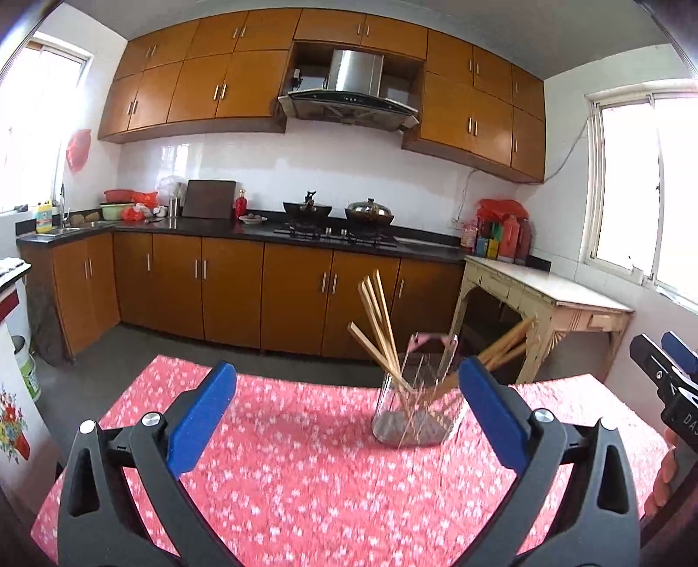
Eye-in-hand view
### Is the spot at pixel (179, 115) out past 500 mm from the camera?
Yes.

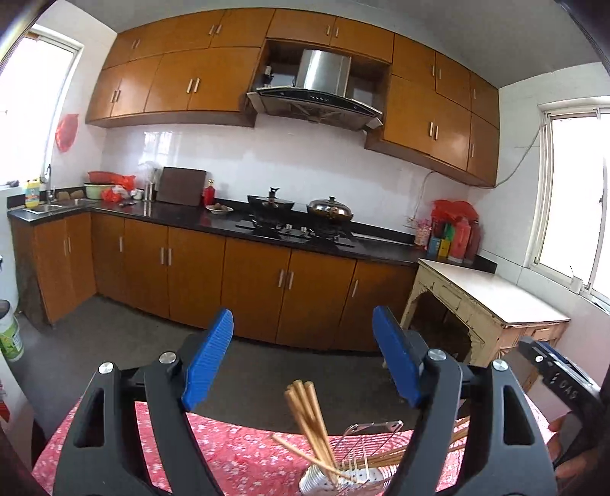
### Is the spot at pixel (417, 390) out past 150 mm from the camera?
No.

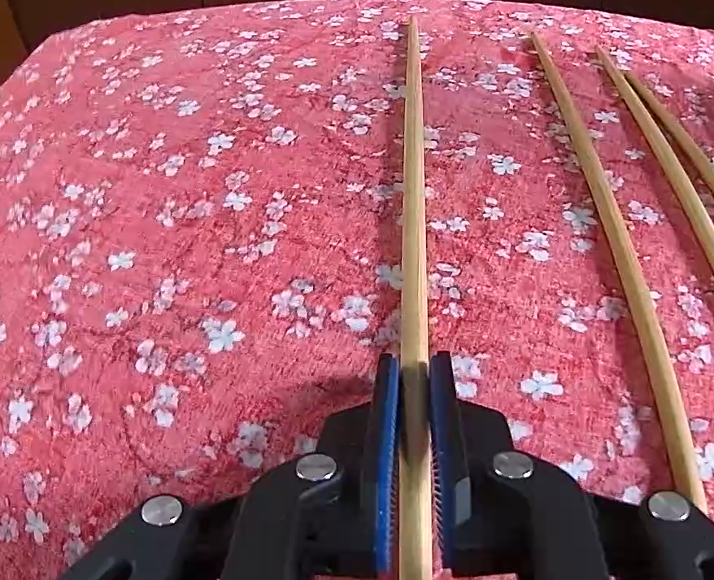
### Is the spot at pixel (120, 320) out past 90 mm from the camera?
Yes.

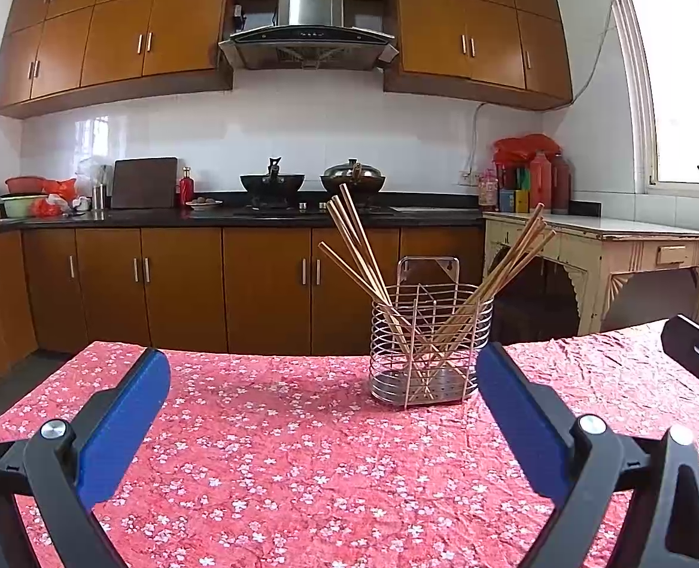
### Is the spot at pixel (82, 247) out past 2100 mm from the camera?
No.

